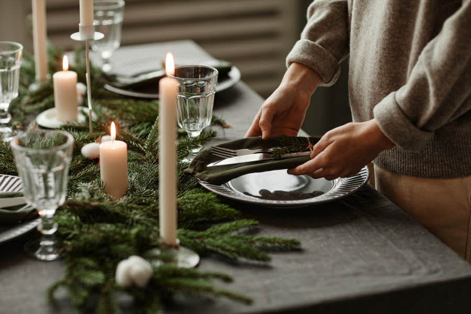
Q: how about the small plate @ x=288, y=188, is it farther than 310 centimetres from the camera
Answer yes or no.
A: no
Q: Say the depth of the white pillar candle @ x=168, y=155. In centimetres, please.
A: The depth is 106.1 centimetres.
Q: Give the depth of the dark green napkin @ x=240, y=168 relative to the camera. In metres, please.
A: The dark green napkin @ x=240, y=168 sits about 1.307 metres away.
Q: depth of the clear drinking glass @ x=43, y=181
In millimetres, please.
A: It's roughly 1096 millimetres from the lens.
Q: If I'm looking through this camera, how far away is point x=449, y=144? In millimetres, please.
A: 1355 millimetres, roughly.
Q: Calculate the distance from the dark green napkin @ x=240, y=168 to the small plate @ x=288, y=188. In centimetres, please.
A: 8.9 centimetres or so.
